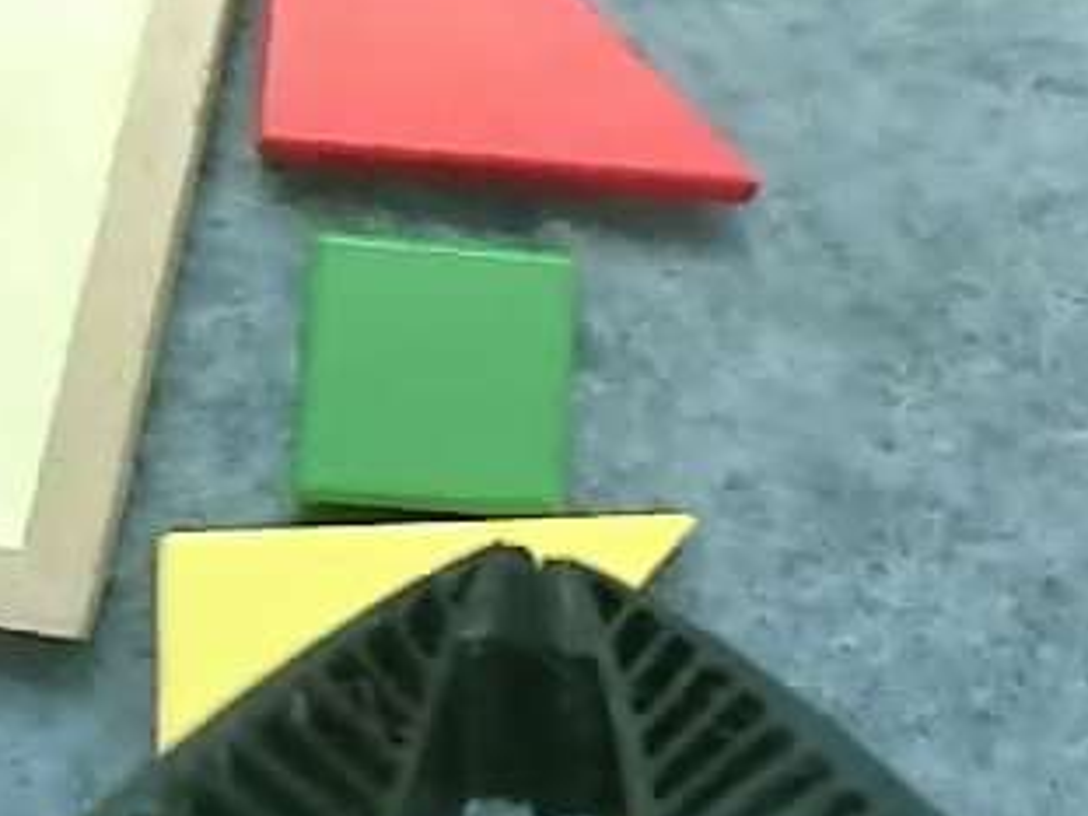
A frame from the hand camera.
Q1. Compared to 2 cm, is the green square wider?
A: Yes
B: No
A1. A: Yes

